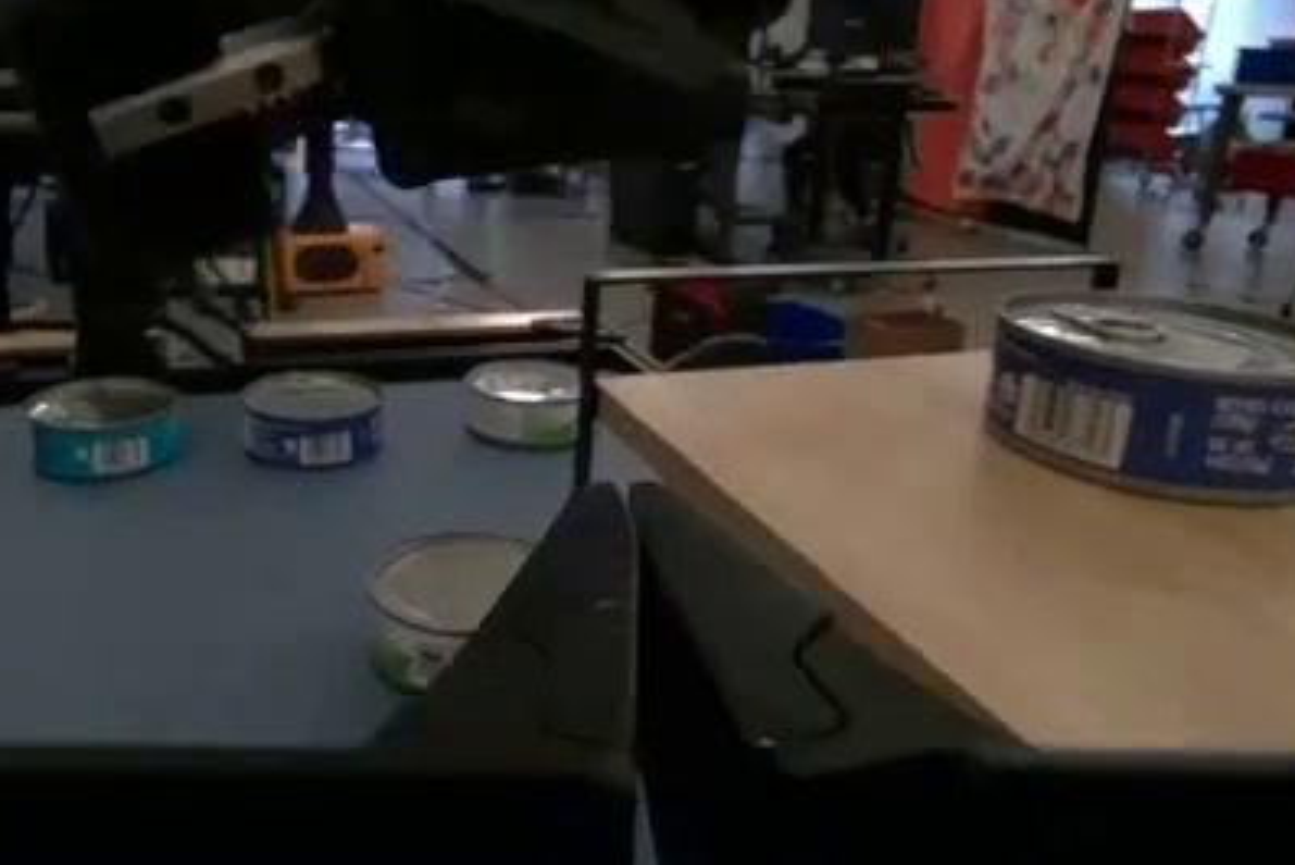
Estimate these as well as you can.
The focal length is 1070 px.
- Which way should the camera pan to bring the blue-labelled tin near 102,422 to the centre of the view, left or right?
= left
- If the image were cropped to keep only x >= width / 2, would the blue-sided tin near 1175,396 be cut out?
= no
